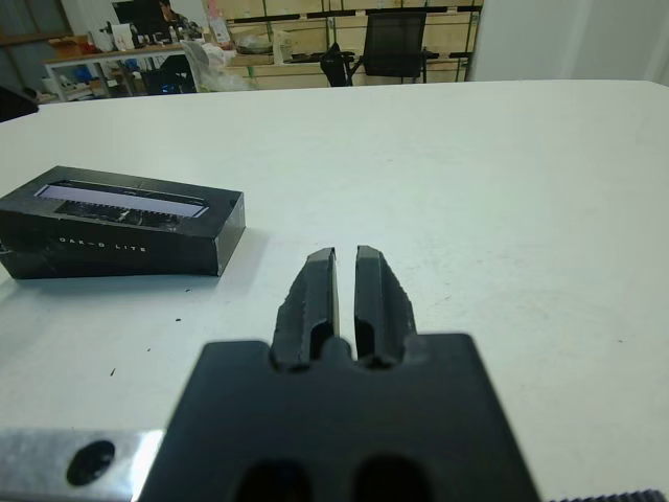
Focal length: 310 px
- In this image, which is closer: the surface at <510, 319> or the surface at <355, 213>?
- The surface at <510, 319> is closer.
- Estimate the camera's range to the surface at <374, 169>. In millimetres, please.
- It's roughly 278 millimeters from the lens.
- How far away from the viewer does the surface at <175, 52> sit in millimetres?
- Maybe 2725 millimeters.
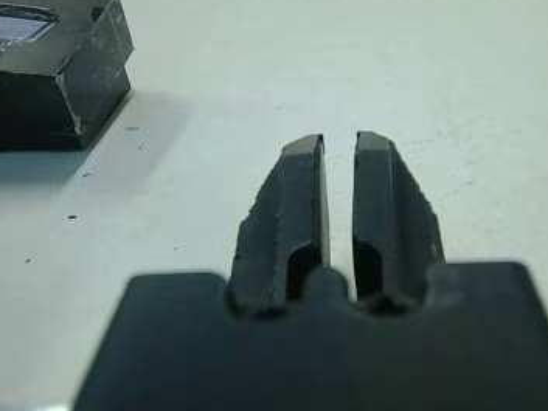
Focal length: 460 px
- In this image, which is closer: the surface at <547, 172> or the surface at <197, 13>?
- The surface at <547, 172> is closer.
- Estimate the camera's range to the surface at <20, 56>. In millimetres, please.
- It's roughly 159 millimeters from the lens.
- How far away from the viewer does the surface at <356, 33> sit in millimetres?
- Maybe 231 millimeters.
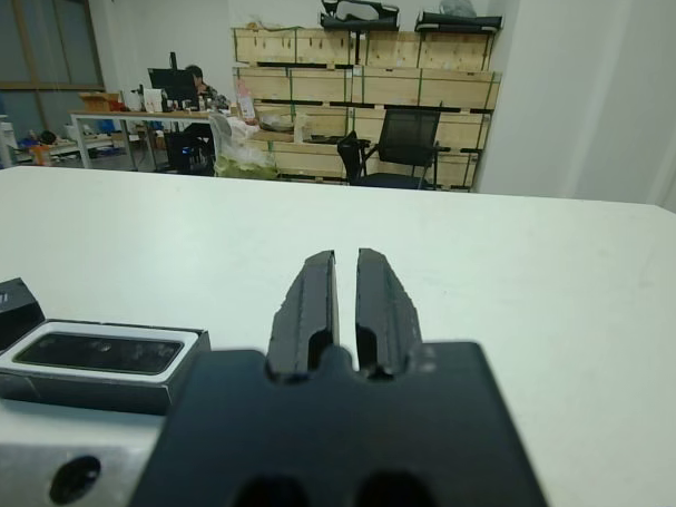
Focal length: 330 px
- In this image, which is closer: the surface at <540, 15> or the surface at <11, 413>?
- The surface at <11, 413> is closer.
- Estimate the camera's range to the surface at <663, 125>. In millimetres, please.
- It's roughly 2108 millimeters from the lens.
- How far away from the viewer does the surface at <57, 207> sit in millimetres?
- Maybe 496 millimeters.
